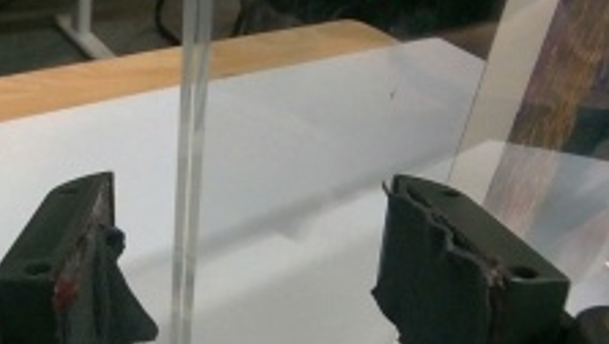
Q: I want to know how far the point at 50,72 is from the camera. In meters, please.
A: 0.450
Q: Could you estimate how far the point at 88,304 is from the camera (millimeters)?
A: 80
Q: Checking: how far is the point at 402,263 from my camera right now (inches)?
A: 3.9
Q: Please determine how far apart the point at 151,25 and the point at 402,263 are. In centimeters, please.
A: 212.4
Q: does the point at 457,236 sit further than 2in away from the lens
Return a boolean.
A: True
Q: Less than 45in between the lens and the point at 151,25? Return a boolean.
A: False
